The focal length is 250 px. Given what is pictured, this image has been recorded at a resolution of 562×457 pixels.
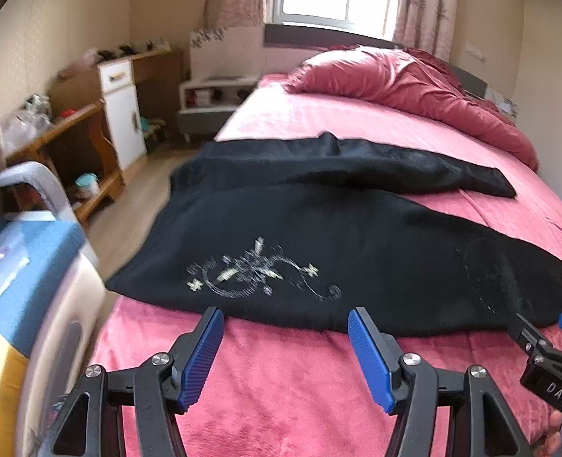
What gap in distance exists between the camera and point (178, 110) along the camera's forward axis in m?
1.644

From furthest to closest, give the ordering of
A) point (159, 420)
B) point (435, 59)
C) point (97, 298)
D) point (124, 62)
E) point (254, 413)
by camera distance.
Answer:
1. point (435, 59)
2. point (124, 62)
3. point (97, 298)
4. point (254, 413)
5. point (159, 420)

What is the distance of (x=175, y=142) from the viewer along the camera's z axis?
1.655 meters

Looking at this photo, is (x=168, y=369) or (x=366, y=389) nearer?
(x=168, y=369)

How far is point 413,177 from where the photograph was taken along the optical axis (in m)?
0.378

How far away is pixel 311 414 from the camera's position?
15.7 centimetres

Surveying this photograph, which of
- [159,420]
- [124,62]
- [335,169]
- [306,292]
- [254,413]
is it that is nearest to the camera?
[159,420]

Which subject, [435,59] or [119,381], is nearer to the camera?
[119,381]

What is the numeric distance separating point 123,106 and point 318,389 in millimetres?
1508

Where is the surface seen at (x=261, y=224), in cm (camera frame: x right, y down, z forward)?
(-2.4, -0.5, 29.8)

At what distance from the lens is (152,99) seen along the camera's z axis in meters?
1.618

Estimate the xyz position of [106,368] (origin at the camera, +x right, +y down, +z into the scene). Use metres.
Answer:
(-0.172, 0.132, 0.167)

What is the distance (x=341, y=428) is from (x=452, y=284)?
0.695ft

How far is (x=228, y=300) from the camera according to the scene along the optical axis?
0.225 metres

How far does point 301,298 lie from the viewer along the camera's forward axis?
0.753 ft

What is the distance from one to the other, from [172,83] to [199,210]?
6.023 ft

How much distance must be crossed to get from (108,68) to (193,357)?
4.694 ft

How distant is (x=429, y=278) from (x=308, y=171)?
8.54 inches

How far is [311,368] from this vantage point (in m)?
0.188

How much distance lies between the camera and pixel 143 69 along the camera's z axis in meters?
1.292

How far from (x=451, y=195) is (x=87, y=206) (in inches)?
50.50

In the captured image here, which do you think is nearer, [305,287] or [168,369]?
[168,369]

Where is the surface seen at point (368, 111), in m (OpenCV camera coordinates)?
(0.327, -0.451, 0.827)
